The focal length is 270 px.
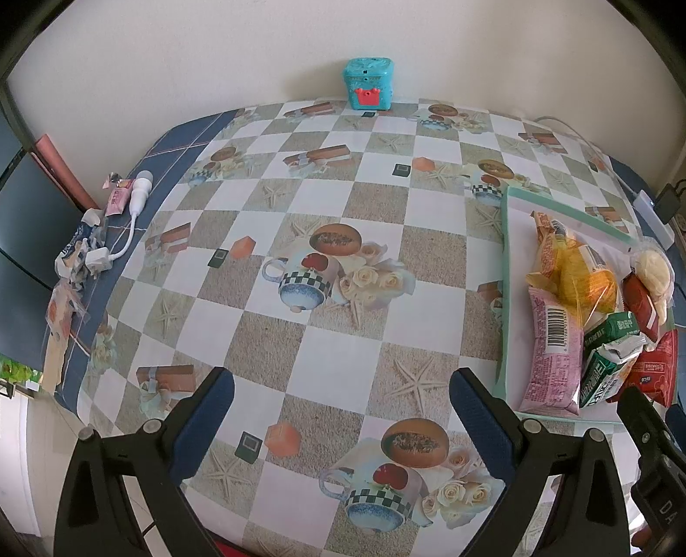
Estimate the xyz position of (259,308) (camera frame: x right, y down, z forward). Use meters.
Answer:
(-0.079, 0.028, 0.244)

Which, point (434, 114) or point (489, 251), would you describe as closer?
point (489, 251)

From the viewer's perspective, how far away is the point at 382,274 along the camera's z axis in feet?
0.804

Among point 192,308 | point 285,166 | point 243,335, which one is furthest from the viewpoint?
point 285,166

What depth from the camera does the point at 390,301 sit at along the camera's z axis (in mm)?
231

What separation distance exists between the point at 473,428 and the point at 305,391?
0.493ft

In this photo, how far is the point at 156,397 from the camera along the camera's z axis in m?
0.209

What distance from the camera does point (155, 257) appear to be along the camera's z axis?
1.001 ft

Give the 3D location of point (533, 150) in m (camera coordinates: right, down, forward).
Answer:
(0.311, -0.217, 0.320)

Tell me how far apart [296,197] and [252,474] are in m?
0.297

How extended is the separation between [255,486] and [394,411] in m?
0.133

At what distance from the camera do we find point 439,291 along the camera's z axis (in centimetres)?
22.9

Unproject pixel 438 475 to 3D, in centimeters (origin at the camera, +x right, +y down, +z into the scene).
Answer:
(7.3, 14.8, 15.3)

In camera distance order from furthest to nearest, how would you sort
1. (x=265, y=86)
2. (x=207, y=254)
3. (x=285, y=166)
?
(x=265, y=86) > (x=285, y=166) > (x=207, y=254)

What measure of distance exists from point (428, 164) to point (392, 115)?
0.501 ft

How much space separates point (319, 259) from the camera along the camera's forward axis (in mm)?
262

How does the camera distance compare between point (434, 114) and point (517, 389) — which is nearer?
point (517, 389)

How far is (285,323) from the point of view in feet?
0.766

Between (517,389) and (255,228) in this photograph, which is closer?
(517,389)

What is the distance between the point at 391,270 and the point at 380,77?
33.0 centimetres

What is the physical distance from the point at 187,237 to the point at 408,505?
382mm

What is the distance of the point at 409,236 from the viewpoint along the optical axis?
0.262m

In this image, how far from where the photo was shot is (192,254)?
29.4cm
